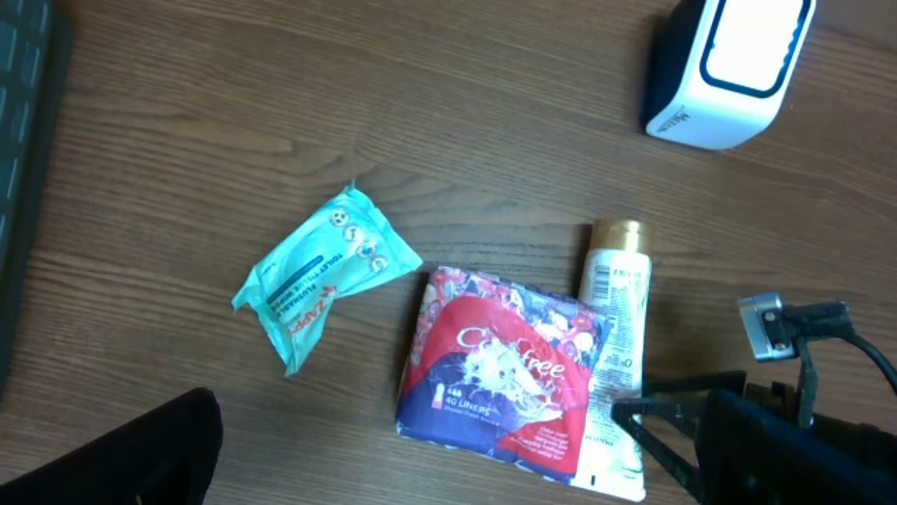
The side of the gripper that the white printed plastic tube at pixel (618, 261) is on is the right.
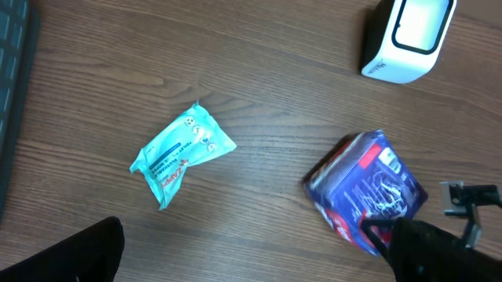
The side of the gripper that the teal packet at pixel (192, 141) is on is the left.
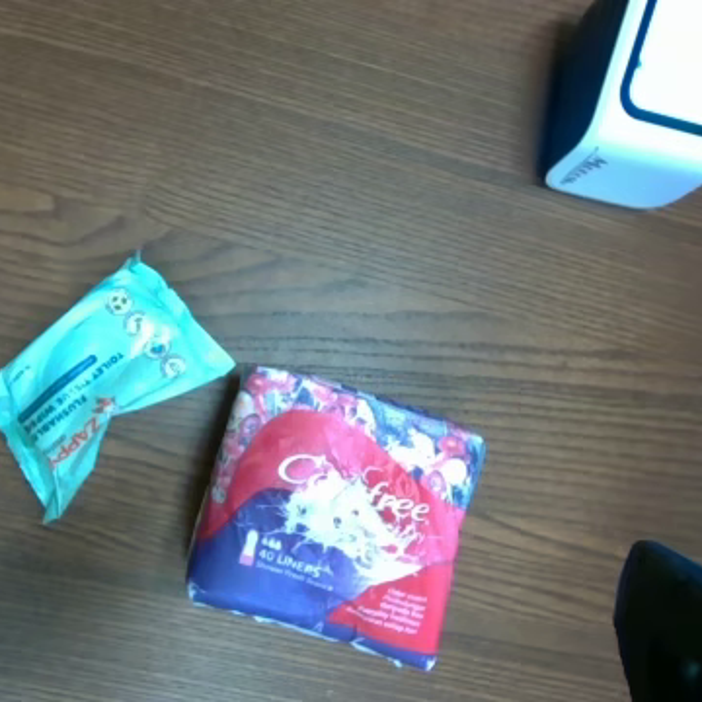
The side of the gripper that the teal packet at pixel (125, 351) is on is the left.
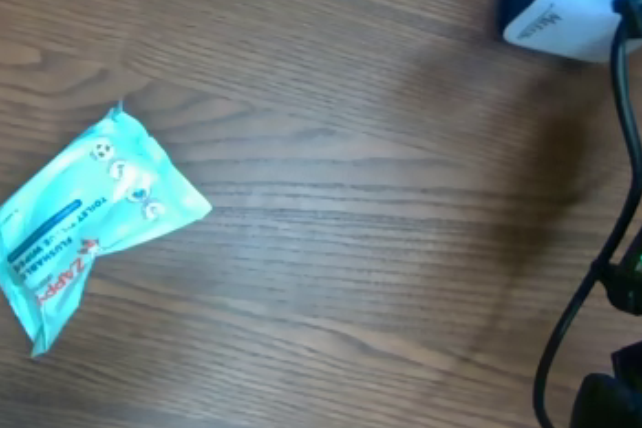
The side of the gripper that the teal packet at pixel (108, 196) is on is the left.
